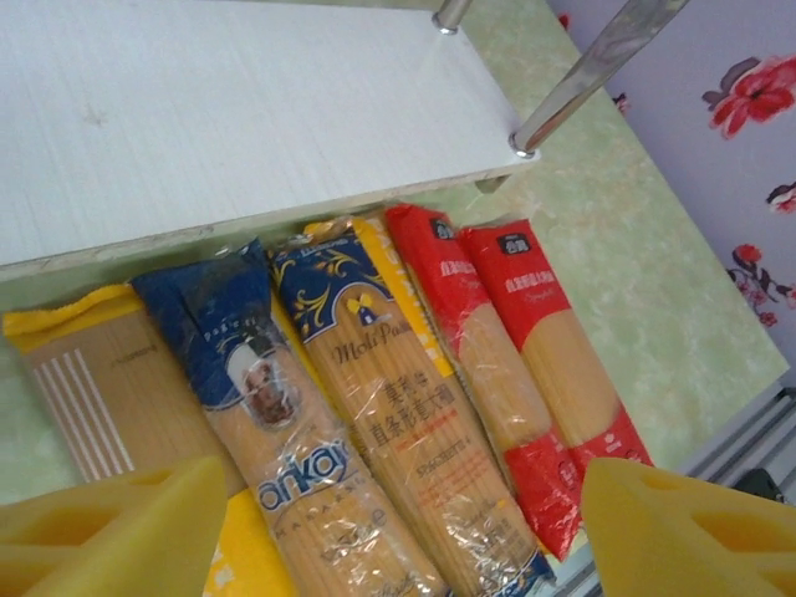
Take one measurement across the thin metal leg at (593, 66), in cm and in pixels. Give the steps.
True size ~ 2.9 cm
Edge pixels: (582, 56), (608, 81)
Size in the image = sqrt((608 - 582)**2 + (81 - 56)**2) = 36 px
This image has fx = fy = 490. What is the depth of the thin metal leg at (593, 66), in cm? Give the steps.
Distance = focal length * true size / size in the image = 490 * 2.9 / 36 = 39.5 cm
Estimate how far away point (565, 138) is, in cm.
63.5
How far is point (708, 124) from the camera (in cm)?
66.9
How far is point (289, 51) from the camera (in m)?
0.397
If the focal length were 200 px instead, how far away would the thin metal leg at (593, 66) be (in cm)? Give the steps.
Distance = focal length * true size / size in the image = 200 * 2.9 / 36 = 16.1 cm
